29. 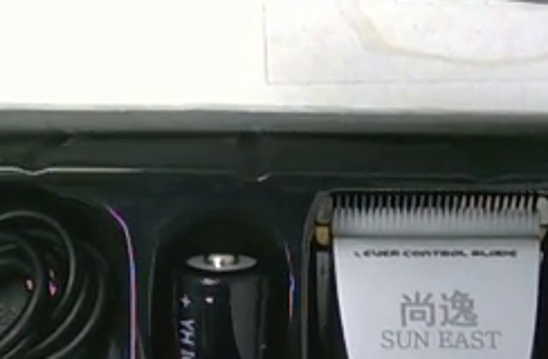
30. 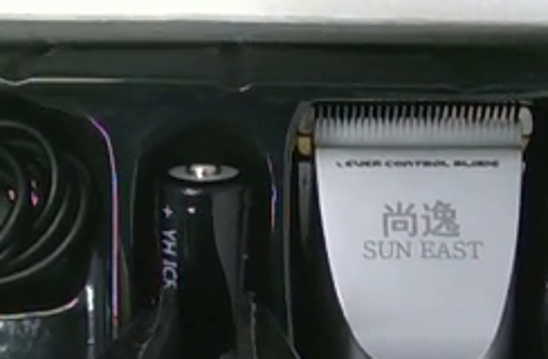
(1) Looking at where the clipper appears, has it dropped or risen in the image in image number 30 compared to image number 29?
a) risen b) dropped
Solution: a)
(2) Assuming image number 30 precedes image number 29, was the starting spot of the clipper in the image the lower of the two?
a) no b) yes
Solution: a)
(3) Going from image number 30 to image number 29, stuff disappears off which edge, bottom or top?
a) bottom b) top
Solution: a)
